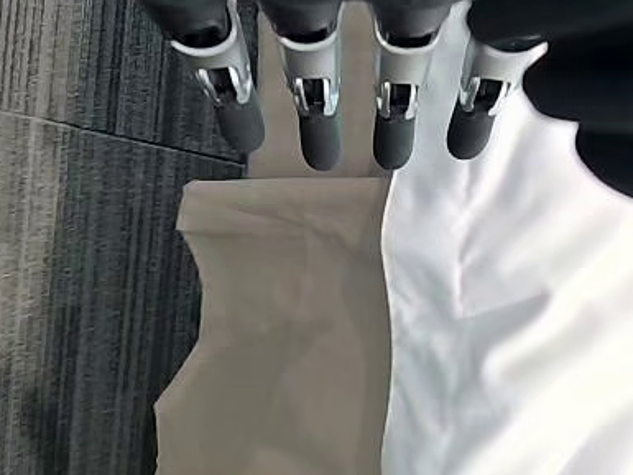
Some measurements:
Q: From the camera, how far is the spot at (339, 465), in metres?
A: Around 0.353 metres.
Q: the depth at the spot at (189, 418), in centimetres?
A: Around 50.4 centimetres.
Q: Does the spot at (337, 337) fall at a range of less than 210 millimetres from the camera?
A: No.
